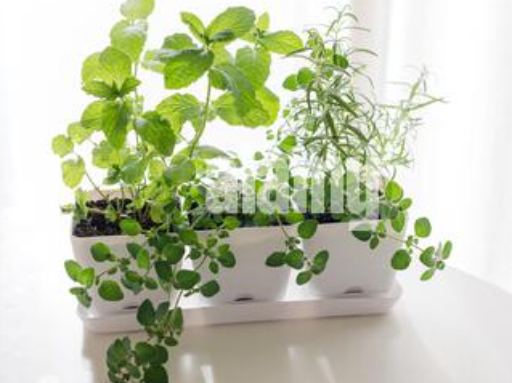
Judging by eye, pixel 392,342 is 1.50 m from the camera.
Along the camera's viewing axis, the rectangular planter tray is 1.53 m out.
Going straight from pixel 230,60 to the rectangular planter tray located at 254,311 covers 0.30 m.
Looking through the camera, the white plastic planter located at 350,262 is about 1.51 m away.
The distance from the camera to the plant stem located at 203,120 comes out to 1.44 m.
